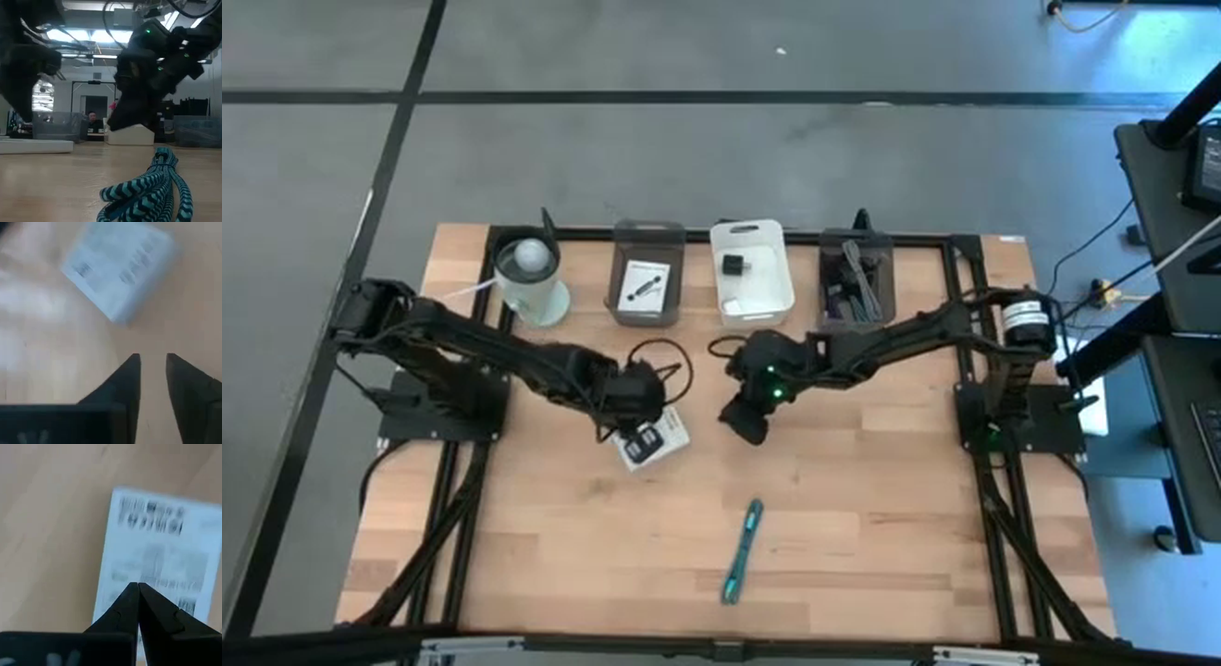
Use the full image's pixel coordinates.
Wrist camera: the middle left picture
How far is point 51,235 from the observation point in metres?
0.320

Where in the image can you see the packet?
[117,268]

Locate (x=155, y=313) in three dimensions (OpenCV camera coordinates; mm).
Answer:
(37, -16, 164)

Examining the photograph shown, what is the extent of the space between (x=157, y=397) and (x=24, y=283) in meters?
0.282

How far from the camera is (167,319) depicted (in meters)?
0.155

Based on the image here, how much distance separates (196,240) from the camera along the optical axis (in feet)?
0.514

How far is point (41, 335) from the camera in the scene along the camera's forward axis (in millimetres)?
265

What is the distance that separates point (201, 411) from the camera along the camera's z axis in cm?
6.2

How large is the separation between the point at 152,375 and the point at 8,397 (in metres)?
0.215

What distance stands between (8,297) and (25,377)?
16.3 centimetres

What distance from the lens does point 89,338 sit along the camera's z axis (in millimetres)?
208

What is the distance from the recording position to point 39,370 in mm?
248

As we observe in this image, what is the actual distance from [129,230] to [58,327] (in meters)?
0.134

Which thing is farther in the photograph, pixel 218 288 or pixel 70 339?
pixel 70 339

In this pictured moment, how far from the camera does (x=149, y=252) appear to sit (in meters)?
0.160

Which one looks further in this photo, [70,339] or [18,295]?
[18,295]

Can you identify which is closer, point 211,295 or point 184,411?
point 184,411

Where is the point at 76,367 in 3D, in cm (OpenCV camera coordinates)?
(-3.4, 3.5, 20.9)
